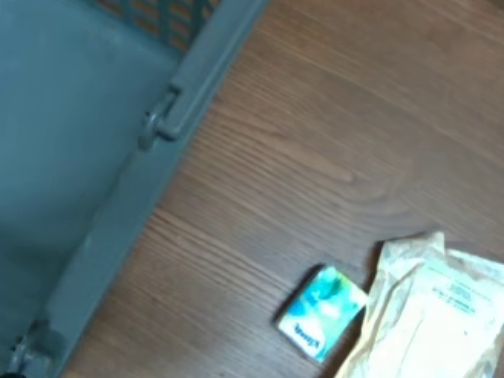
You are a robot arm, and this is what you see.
teleop here, will the small teal packet at (x=325, y=306) fit between the pads at 30 mm open? (Y/N) N
From the camera, how far is the small teal packet at (x=325, y=306), in millimeters? A rough figure will do. Just the number. 439
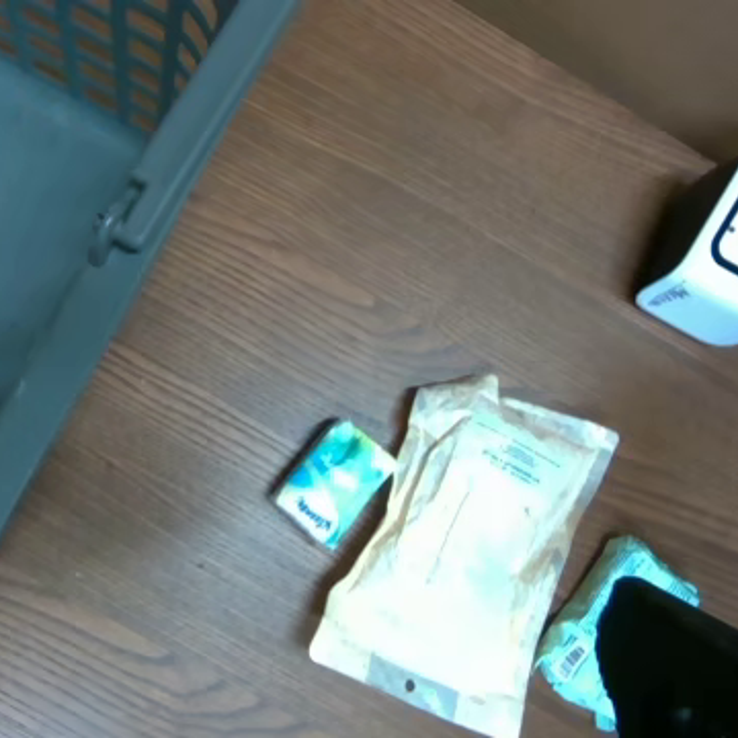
From the camera, how far is the beige pouch at (x=439, y=603), in millimeters? A rough figure will do. Just the number. 436
